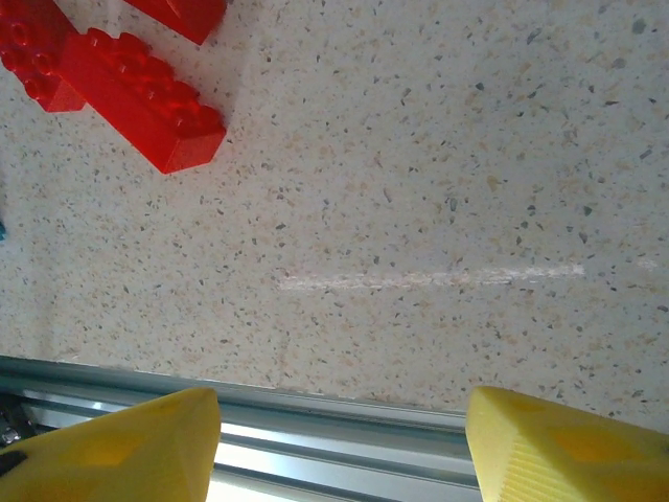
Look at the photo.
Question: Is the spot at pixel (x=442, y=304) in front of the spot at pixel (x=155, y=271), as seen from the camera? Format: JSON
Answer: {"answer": true}

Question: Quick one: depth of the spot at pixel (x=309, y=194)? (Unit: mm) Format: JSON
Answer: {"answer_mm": 183}

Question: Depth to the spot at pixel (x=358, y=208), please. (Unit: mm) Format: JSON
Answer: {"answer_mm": 177}

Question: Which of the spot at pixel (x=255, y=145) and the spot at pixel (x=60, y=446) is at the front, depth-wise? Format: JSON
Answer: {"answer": "spot at pixel (x=60, y=446)"}

